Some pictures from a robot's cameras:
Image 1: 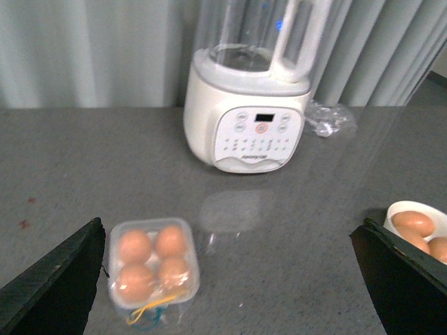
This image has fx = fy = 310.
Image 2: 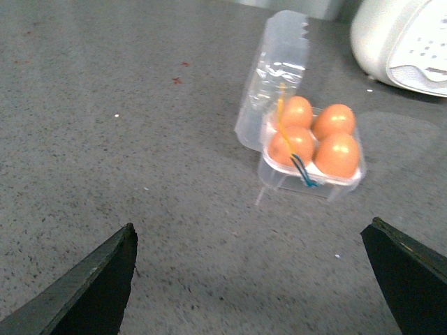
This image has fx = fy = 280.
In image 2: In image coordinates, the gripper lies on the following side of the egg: left.
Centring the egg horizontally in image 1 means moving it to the right.
